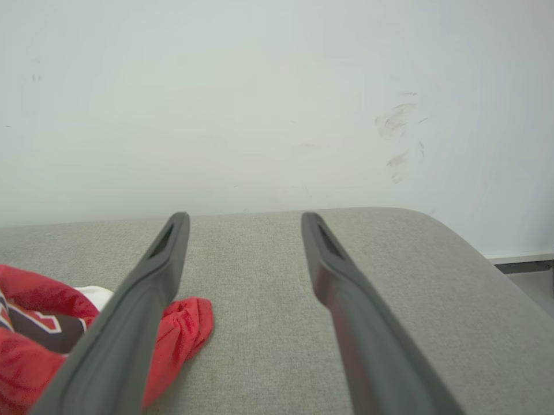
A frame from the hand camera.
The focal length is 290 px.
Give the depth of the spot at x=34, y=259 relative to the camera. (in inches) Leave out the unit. 14.2
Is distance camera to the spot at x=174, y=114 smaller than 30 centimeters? no
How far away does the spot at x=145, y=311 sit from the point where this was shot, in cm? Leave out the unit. 6.9
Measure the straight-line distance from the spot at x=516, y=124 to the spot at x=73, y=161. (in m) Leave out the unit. 0.996
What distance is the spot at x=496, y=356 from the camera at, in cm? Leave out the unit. 26.8
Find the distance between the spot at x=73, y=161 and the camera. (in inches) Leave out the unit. 22.8
